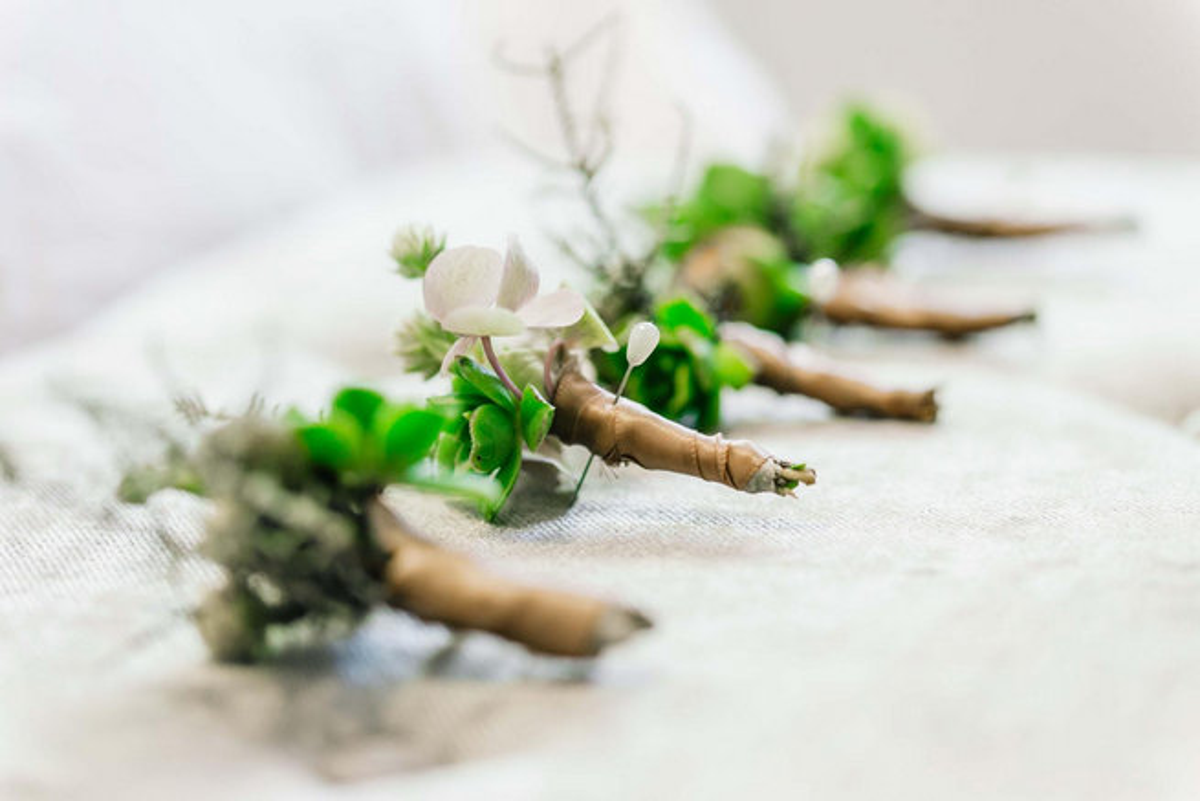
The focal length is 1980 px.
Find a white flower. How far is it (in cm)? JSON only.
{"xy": [491, 296], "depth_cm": 38.7}
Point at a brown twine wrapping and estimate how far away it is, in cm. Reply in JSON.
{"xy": [493, 596], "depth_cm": 34.1}
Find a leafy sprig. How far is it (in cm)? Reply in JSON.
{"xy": [490, 427], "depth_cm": 39.5}
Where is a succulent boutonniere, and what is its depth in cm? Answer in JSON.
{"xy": [548, 382], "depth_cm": 41.1}
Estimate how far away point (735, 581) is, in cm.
37.6
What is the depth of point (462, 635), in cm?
34.8
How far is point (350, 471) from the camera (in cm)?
35.6
